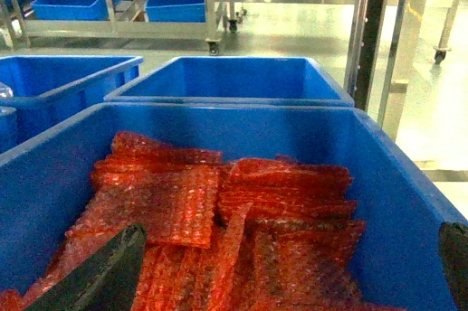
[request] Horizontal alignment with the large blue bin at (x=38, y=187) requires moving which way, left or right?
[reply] Left
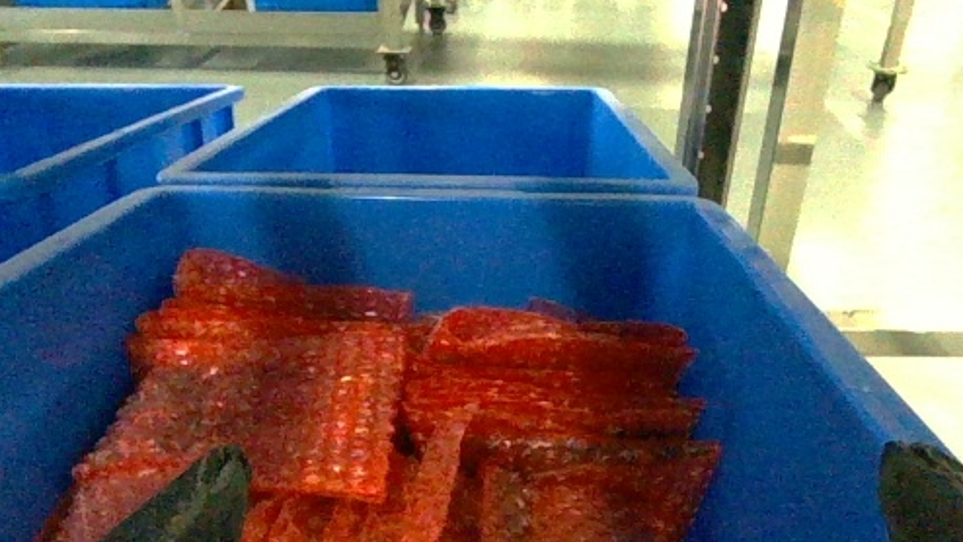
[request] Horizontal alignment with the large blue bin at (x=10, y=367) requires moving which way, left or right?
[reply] Left
